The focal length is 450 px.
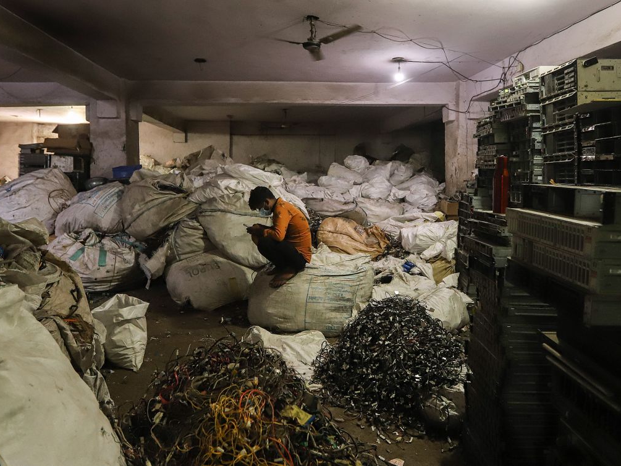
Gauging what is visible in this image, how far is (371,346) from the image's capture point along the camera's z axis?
2.48 metres

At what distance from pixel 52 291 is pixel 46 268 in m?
0.14

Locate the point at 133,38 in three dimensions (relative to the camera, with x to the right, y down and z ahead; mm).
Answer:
(-1680, -1847, 4280)

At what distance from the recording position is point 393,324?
258 centimetres

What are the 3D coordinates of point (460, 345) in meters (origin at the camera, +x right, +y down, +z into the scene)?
(0.89, 0.67, 2.68)

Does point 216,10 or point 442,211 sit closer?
point 216,10

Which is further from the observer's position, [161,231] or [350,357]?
[161,231]

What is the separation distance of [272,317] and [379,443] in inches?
54.9

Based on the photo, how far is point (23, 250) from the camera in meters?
2.25

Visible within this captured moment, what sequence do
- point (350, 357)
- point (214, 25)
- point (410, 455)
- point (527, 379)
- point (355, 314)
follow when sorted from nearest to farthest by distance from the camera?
point (527, 379) → point (410, 455) → point (350, 357) → point (355, 314) → point (214, 25)

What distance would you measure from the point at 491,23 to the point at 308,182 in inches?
192

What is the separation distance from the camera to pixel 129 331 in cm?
278

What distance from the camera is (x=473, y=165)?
6005 millimetres

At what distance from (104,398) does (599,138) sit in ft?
8.89

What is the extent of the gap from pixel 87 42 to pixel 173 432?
4112mm

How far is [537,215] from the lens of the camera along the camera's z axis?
1394 millimetres

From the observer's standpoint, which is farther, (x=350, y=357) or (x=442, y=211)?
(x=442, y=211)

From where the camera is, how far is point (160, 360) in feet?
9.68

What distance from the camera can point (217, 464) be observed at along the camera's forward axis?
1477 millimetres

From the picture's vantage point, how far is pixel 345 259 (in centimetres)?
371

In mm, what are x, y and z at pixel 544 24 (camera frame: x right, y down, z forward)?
(2012, -1792, 3896)

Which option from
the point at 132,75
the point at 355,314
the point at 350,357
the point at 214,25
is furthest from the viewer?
the point at 132,75

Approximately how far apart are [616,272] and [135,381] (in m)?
2.49
